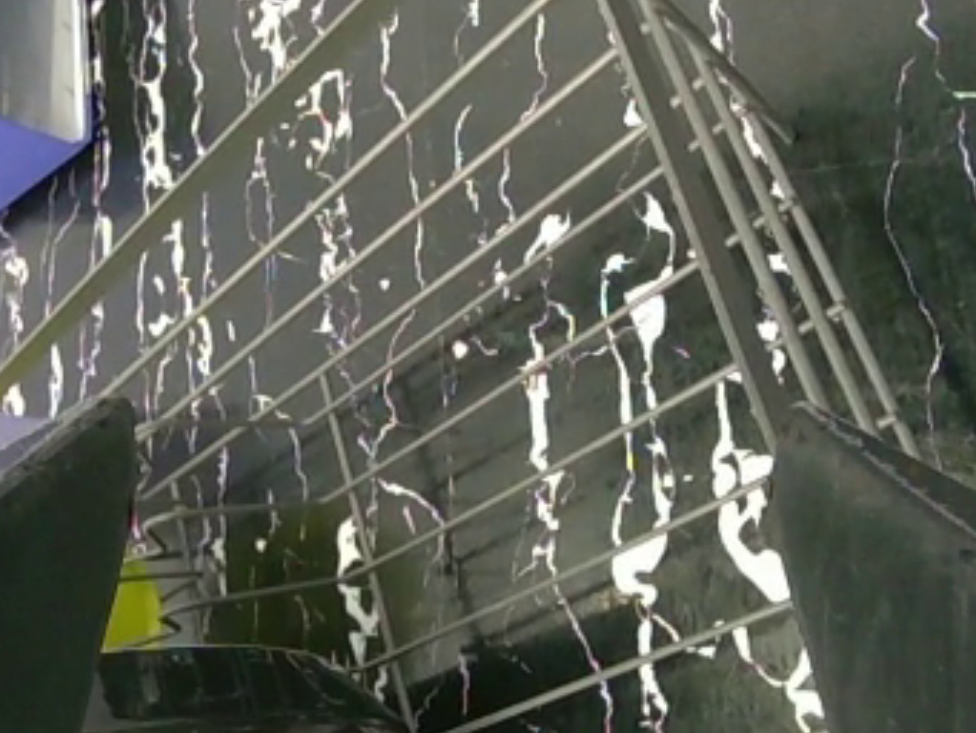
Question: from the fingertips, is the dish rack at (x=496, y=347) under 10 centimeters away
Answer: No.

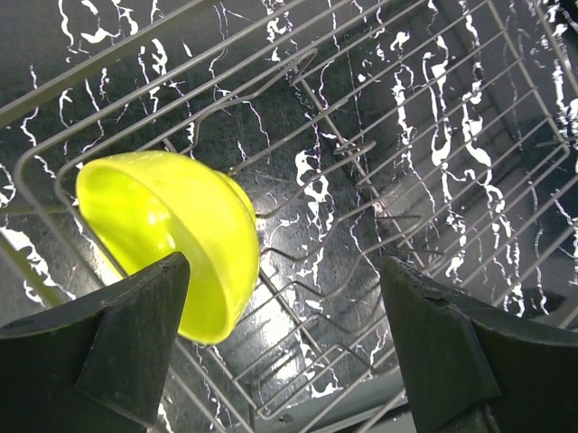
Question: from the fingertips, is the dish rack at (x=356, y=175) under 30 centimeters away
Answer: Yes.

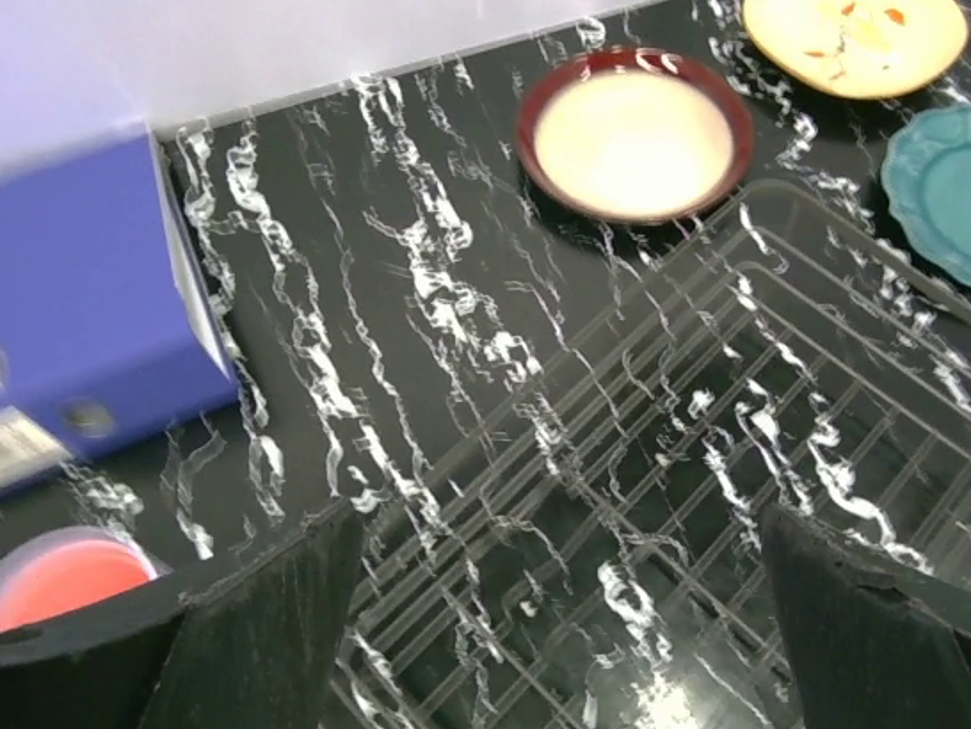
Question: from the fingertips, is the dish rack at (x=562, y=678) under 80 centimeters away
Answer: Yes.

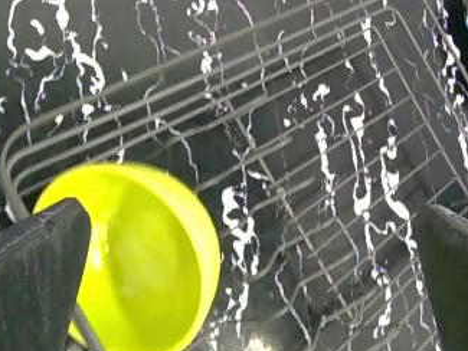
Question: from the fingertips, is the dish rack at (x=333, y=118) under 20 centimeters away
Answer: No.

